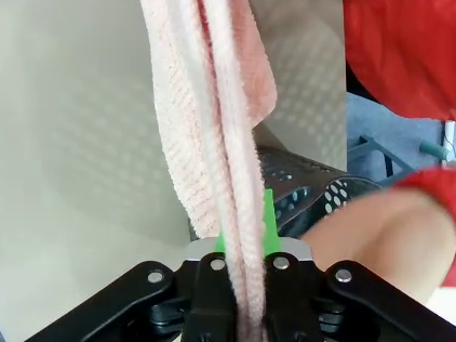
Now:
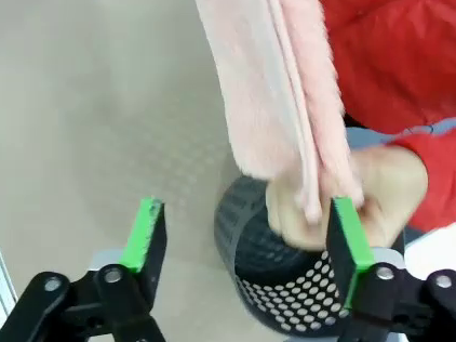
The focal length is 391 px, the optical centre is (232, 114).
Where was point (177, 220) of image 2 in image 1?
[147, 193]
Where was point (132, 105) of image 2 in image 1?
[108, 53]
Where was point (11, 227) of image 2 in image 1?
out of view
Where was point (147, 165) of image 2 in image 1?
[119, 127]
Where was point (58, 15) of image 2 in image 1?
out of view
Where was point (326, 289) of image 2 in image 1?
hidden
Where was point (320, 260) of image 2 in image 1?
hidden
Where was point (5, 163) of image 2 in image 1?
out of view
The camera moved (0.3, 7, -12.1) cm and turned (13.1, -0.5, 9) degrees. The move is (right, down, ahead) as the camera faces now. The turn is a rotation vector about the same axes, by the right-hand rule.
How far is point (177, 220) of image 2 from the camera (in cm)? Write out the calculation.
Same point in image 1: (147, 193)
Lens distortion: small
With the camera's turn undone = (147, 193) rotated by (-13.1, 0.5, -9) degrees = (166, 305)
Parallax in y = 305 - 220 = 85 px
Pixels from centre = 305 - 114 = 191 px
Depth = (focal length * move down - pixels from centre * move ahead) / parallax = (391 * 7 - 191 * (-12.1)) / 85 = (2737 - (-2311.1)) / 85 = 5048.1 / 85 = 59.4 cm
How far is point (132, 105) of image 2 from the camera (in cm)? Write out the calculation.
Same point in image 1: (108, 53)
Lens distortion: too large to triangulate
Depth by eye ≈ 58.9 cm
